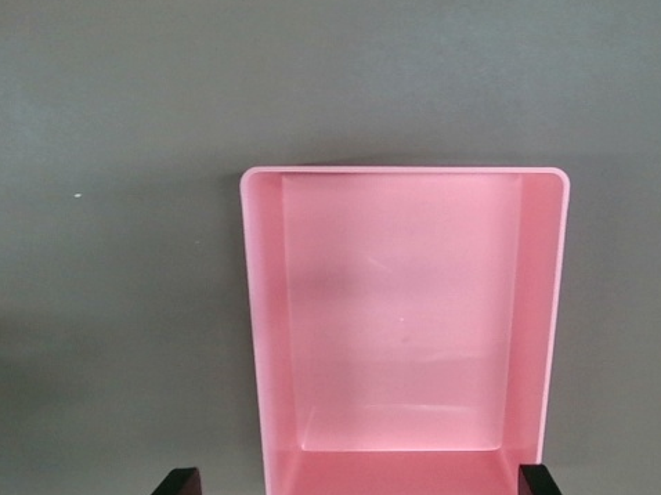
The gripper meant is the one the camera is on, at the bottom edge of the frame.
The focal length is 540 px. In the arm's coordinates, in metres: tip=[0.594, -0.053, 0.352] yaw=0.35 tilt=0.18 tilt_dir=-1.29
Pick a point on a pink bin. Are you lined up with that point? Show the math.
Pink bin: pixel (403, 284)
Spot straight below the gripper: (385, 235)
Error right in the image ≈ 0.016 m
Error up in the image ≈ -0.049 m
Image right, in the arm's axes = (cos(yaw), sin(yaw)) = (cos(0.35), sin(0.35)) = (0.939, 0.343)
Image up, in the arm's axes = (-sin(yaw), cos(yaw)) = (-0.343, 0.939)
Move = error right × image right + error up × image up = 0.016 × (0.939, 0.343) + (-0.049) × (-0.343, 0.939) = (0.032, -0.041) m
Target = tip + move = (0.594, -0.053) + (0.032, -0.041) = (0.626, -0.094) m
Length of the move = √(0.032² + (-0.041)²) = 0.052 m
Lined up (within 0.02 m)? 0.052 ≥ 0.02, so no
